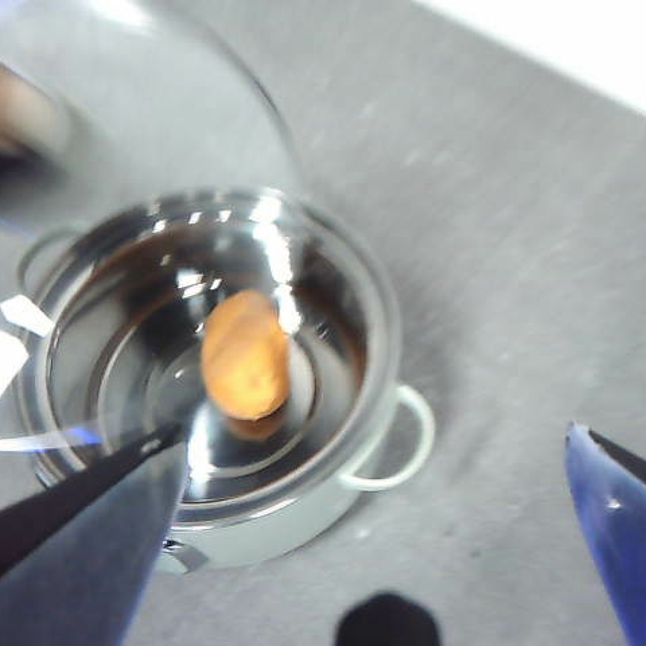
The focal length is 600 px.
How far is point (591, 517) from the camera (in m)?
0.119
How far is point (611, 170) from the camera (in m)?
0.655
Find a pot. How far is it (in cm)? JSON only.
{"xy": [129, 296], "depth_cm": 45.4}
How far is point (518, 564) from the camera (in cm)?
45.9
